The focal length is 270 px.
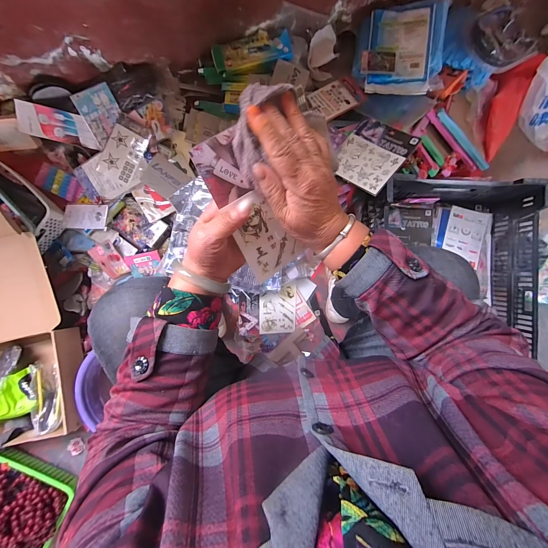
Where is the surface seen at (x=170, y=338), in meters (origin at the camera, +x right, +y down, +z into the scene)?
(-0.114, 0.070, 0.294)

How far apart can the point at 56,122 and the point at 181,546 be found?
36.79 inches

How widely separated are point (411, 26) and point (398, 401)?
880 mm

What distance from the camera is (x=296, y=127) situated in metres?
0.26

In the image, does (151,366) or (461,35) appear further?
(461,35)

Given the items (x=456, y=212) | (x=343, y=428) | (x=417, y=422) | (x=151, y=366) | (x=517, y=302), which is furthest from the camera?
(x=456, y=212)

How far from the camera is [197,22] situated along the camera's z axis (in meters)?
0.64

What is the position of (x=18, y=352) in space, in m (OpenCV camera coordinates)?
(-0.707, 0.218, 0.741)

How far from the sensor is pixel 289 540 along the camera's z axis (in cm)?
14.8

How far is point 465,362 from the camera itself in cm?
26.0

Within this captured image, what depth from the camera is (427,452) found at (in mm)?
188

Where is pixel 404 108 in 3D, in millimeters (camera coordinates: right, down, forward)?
(349, -441, 714)

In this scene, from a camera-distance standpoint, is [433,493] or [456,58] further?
[456,58]

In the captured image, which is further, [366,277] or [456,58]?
[456,58]

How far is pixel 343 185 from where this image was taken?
72.0cm

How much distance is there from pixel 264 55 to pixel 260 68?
0.105 ft

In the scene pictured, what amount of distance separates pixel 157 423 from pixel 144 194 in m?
0.66

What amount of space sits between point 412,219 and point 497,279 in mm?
318

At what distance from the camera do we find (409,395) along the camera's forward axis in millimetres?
238

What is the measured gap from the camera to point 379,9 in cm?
69.2

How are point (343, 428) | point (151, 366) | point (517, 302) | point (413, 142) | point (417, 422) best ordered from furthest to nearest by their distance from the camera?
point (517, 302)
point (413, 142)
point (151, 366)
point (343, 428)
point (417, 422)

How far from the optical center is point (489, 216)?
2.593 ft

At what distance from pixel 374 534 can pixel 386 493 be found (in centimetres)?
2.0
